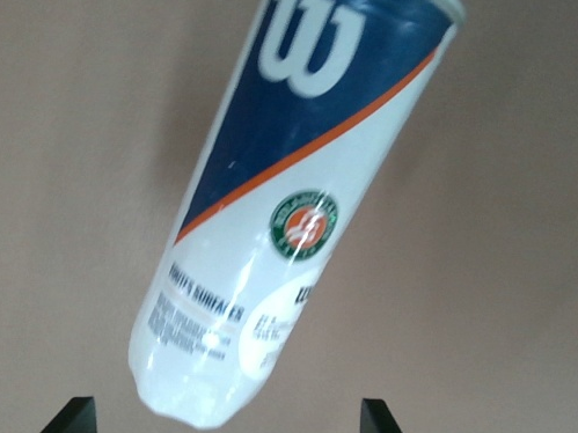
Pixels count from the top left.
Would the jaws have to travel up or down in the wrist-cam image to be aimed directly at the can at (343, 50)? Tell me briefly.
Up, as the camera sees it.
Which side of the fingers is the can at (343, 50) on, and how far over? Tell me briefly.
1.5 in to the right, approximately.
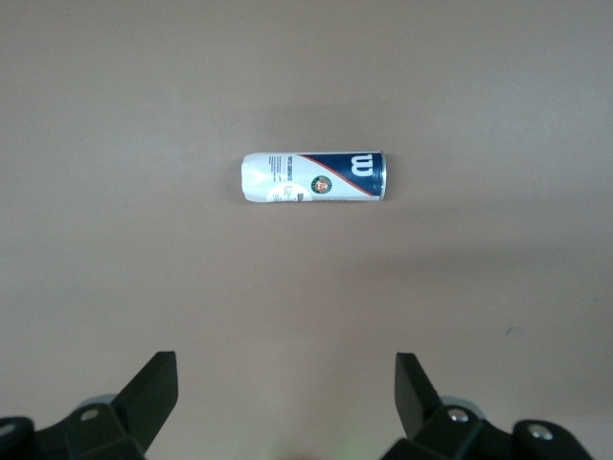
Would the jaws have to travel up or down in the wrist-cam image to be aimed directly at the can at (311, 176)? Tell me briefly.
Up, as the camera sees it.
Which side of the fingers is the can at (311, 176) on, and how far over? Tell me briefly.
0.5 in to the right, approximately.
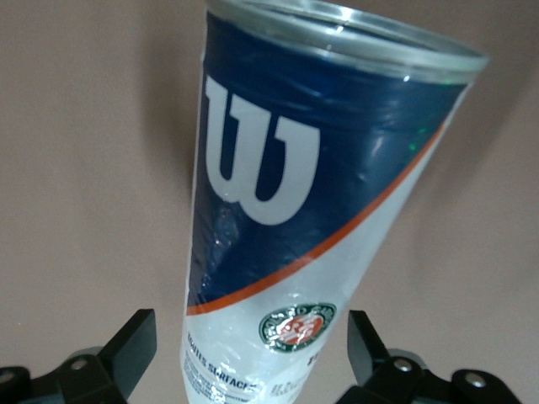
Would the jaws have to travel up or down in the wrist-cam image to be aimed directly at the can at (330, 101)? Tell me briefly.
Up, as the camera sees it.
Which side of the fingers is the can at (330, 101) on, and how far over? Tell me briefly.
0.9 in to the right, approximately.
